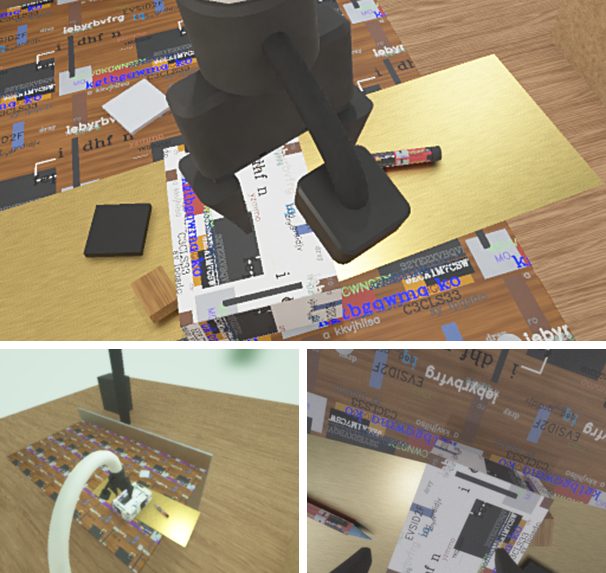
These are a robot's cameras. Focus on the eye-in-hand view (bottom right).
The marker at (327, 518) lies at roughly 347 mm from the camera.
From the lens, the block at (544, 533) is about 334 mm away.
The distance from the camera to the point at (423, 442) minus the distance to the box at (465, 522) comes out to 43 mm.
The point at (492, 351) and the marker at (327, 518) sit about 313 mm from each other.
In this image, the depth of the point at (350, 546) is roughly 377 mm.
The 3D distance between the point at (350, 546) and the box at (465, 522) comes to 207 mm.
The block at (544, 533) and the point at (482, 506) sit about 121 mm from each other.
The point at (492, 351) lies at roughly 286 mm from the camera.
